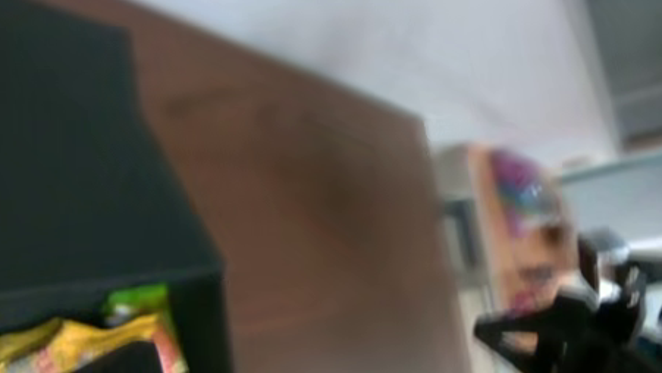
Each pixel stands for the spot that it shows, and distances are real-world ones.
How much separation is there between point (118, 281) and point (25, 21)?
227 millimetres

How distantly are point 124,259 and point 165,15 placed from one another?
296mm

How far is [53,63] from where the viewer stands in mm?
405

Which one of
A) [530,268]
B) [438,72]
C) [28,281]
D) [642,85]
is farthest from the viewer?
[530,268]

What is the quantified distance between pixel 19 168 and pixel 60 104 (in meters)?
0.08

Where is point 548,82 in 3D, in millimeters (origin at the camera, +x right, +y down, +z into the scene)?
(481, -230, 1017)

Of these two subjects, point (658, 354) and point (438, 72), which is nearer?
point (658, 354)

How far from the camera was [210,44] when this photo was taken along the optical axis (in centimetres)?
56.2

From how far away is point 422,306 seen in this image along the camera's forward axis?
849mm

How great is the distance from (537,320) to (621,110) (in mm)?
1247

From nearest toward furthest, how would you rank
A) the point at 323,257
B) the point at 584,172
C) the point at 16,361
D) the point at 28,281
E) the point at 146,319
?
the point at 28,281 → the point at 16,361 → the point at 146,319 → the point at 323,257 → the point at 584,172

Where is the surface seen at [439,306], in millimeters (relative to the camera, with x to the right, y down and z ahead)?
(213, 234, 910)

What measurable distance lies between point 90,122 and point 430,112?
782mm

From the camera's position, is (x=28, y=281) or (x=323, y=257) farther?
(x=323, y=257)

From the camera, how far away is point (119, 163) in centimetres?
38.6

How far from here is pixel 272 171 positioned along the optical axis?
0.60m

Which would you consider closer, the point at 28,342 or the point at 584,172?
the point at 28,342

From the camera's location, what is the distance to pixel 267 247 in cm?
55.8

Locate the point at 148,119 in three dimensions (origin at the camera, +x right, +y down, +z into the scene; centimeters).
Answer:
(-17.0, -6.3, 47.0)

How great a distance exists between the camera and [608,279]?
1.074 ft

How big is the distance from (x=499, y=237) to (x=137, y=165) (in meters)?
1.16

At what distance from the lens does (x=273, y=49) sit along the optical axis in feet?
2.17

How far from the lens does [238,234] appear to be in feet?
1.73
